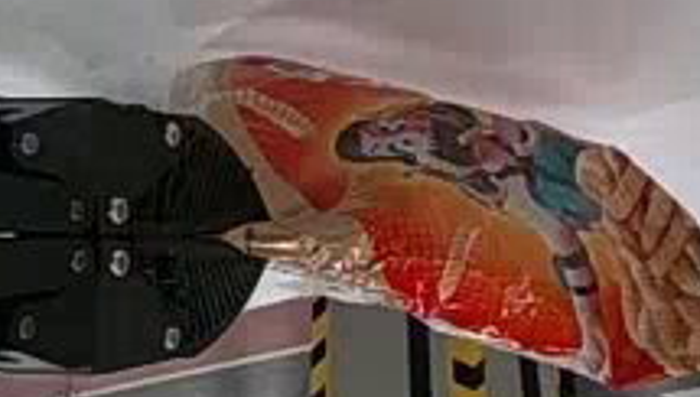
Query: Tell me the distance from the viewpoint to the spot at pixel (x=229, y=379).
a: 482 centimetres b: 287 centimetres
Result: a: 482 centimetres
Query: Work out whether the spot at pixel (x=643, y=30) or the spot at pixel (x=418, y=375) is the more distant one.
a: the spot at pixel (x=418, y=375) b: the spot at pixel (x=643, y=30)
Result: a: the spot at pixel (x=418, y=375)
Query: Figure out whether the spot at pixel (x=281, y=356) or the spot at pixel (x=584, y=395) is nearer the camera.
a: the spot at pixel (x=281, y=356) b: the spot at pixel (x=584, y=395)
Result: a: the spot at pixel (x=281, y=356)
Query: The spot at pixel (x=265, y=395) is less than 300 centimetres from camera, true?
a: No b: Yes
Result: a: No
Query: Need depth of the spot at pixel (x=691, y=392) from the camera.
a: 3181 centimetres b: 600 centimetres c: 1046 centimetres d: 1824 centimetres
Result: b: 600 centimetres
